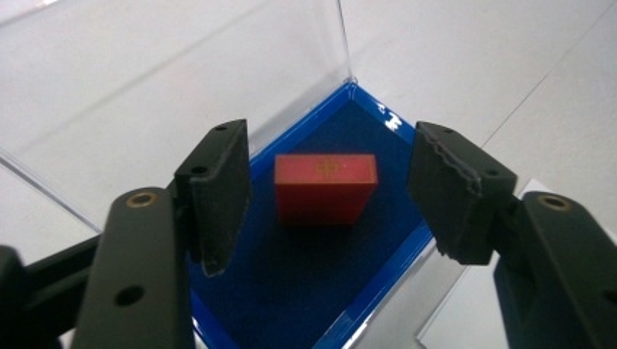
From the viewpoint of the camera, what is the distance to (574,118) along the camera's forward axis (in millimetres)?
185

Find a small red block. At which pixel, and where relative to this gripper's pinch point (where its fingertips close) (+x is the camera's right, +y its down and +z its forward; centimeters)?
(326, 188), offset (0.1, 0.9, -0.8)

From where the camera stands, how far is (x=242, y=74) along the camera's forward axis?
0.626 ft

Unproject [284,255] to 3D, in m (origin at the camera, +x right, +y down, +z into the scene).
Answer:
(-0.010, 0.033, 0.130)

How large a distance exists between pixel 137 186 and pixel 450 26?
0.221 m

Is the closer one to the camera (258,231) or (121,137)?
(258,231)

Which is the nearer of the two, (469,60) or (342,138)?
(342,138)

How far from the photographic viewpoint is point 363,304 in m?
0.122

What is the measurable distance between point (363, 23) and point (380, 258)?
161 millimetres

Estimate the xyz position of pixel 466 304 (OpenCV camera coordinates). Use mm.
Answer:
(69, 56, 136)

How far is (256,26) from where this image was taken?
8.25 inches

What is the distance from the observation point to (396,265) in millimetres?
128

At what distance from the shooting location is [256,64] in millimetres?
195

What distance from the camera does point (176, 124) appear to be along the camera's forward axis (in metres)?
0.174

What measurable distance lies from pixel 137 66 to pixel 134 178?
77 millimetres

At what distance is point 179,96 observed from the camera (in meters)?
0.182

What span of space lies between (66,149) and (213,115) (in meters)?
0.078
